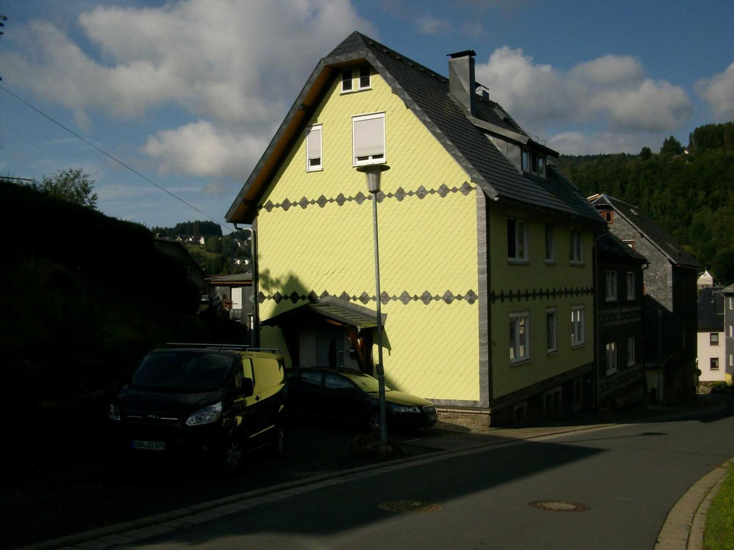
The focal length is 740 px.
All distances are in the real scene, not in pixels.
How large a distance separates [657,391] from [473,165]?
3147cm

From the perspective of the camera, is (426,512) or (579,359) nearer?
(426,512)

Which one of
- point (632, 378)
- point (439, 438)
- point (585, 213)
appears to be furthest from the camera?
point (632, 378)

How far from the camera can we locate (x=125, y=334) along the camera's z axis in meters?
16.8

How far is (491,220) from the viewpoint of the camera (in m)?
20.3

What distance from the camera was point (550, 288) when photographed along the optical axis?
2536 cm

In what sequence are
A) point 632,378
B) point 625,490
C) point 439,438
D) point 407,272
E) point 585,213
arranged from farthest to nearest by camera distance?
1. point 632,378
2. point 585,213
3. point 407,272
4. point 439,438
5. point 625,490

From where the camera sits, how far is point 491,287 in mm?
20297

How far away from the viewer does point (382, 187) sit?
70.4ft

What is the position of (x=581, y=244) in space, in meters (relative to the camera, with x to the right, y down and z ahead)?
(8.30, -1.17, 28.70)

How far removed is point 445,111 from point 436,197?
3416 mm

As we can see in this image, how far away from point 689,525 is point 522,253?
1435cm

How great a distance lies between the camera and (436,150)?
20531 millimetres

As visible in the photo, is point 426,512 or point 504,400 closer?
point 426,512

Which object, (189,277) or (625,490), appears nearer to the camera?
(625,490)

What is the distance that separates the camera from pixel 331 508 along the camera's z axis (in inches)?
369

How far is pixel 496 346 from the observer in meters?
20.5

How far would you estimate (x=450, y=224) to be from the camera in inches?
803

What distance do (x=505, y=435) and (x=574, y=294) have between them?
34.6 ft

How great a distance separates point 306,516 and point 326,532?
2.74ft

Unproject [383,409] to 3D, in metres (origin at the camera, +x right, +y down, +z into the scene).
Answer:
(0.31, 2.54, 13.99)

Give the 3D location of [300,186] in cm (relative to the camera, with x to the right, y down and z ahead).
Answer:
(-207, -273, 2294)

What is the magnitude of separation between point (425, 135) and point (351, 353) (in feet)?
21.4
